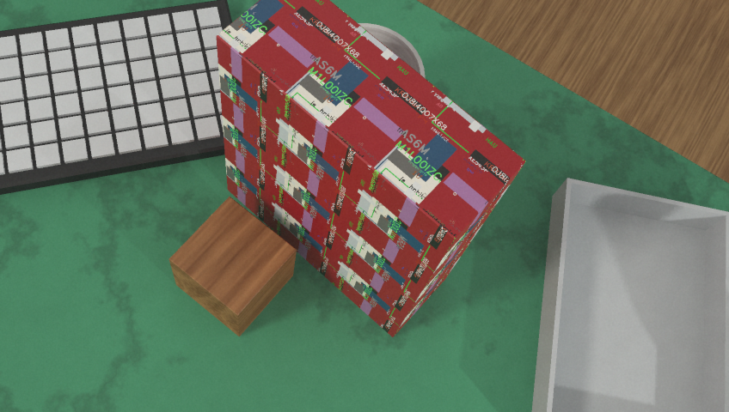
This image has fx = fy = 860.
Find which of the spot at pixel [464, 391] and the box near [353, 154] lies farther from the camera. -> the spot at pixel [464, 391]
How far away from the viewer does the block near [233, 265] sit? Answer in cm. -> 55.2cm
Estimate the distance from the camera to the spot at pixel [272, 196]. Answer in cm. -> 57.1cm
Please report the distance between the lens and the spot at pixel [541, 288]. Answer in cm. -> 63.4cm
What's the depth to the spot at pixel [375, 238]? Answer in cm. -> 49.2cm
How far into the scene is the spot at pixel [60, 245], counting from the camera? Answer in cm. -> 60.3cm
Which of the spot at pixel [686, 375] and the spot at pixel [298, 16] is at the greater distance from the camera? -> the spot at pixel [686, 375]
